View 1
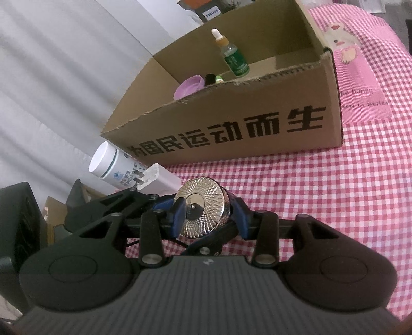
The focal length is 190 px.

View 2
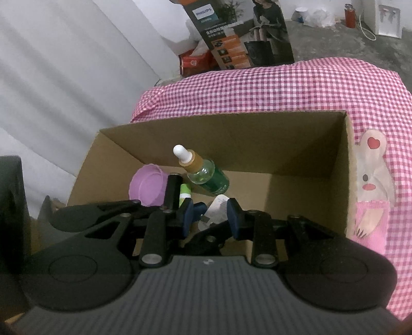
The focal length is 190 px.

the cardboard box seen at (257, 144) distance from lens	7.4 inches.
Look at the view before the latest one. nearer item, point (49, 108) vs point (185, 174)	Point (185, 174).
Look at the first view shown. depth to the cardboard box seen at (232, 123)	6.9 inches.
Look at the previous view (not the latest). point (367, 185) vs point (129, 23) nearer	Point (367, 185).
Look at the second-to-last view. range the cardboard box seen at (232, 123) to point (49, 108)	46.5 inches.
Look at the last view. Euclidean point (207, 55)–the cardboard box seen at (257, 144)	44.9 inches.
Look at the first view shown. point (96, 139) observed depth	43.1 inches.
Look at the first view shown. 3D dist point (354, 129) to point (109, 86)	53.6 inches.
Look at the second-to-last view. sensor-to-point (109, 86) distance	44.9 inches.
